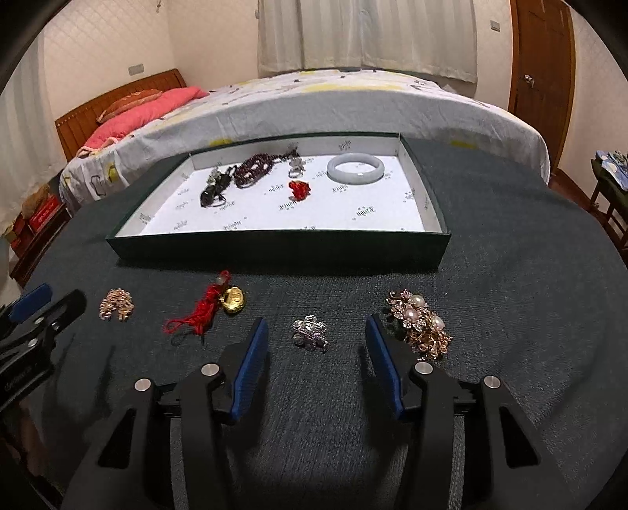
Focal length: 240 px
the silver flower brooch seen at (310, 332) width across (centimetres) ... 2.0
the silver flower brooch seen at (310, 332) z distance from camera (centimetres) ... 13.4
